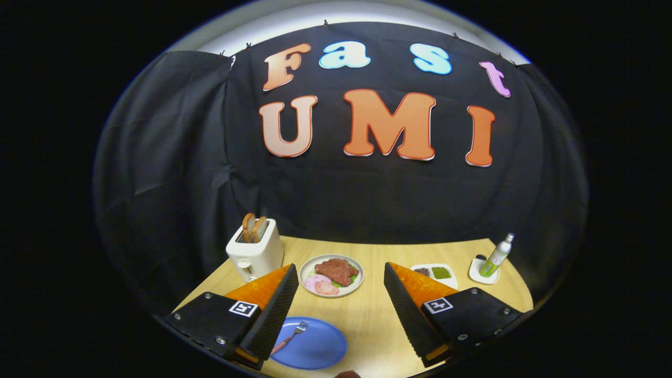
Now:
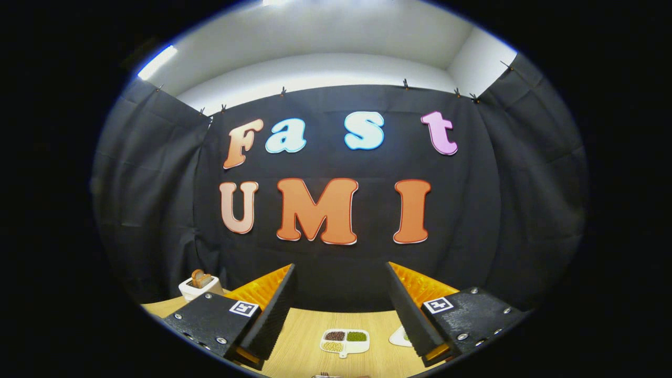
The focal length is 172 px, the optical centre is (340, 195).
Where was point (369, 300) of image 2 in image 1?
[435, 226]
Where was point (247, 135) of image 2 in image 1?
[291, 57]
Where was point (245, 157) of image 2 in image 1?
[293, 76]
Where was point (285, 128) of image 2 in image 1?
[341, 48]
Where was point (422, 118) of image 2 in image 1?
[480, 63]
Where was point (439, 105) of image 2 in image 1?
[489, 59]
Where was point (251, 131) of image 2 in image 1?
[295, 53]
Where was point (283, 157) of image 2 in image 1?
[345, 73]
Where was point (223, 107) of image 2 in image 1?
[249, 44]
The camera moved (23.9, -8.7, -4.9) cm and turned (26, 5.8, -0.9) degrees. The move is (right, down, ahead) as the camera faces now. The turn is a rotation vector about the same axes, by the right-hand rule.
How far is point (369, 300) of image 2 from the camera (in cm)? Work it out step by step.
Same point in image 1: (435, 226)
Lens distortion: too large to triangulate
Depth by eye ≈ 65.6 cm
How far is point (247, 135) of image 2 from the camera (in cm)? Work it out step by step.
Same point in image 1: (291, 57)
Lens distortion: too large to triangulate
Depth by eye ≈ 85.1 cm
